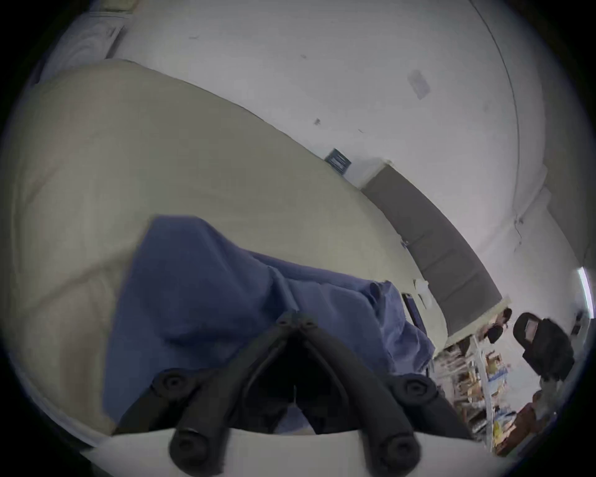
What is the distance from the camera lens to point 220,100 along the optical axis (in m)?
0.614

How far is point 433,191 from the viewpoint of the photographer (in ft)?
4.806

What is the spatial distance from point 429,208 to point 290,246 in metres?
0.899

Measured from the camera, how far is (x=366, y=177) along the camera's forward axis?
1286 mm

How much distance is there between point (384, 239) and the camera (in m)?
0.653

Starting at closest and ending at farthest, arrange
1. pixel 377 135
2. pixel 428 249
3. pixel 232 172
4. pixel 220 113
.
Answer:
pixel 232 172 → pixel 220 113 → pixel 428 249 → pixel 377 135

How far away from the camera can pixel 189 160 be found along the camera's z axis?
206mm

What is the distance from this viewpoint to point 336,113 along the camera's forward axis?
910 mm

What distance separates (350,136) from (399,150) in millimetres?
452

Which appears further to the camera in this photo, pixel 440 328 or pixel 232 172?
pixel 440 328

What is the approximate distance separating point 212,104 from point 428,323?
1.083 m

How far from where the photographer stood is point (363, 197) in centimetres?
102.7

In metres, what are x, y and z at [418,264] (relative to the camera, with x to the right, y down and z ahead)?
(0.574, 0.119, 0.714)

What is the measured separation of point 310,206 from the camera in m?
0.381

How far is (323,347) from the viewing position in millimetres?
74

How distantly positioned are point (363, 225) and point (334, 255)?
31.6cm

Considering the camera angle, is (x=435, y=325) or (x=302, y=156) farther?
(x=302, y=156)

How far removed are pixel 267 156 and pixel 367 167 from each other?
1061 mm

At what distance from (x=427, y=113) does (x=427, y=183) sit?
70.8 cm

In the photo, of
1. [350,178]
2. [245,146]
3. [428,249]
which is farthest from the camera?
[350,178]

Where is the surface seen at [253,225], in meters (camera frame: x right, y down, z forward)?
(-0.057, -0.017, 0.216)

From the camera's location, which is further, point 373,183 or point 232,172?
point 373,183

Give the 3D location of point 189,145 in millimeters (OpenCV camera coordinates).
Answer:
(-179, -153, 226)
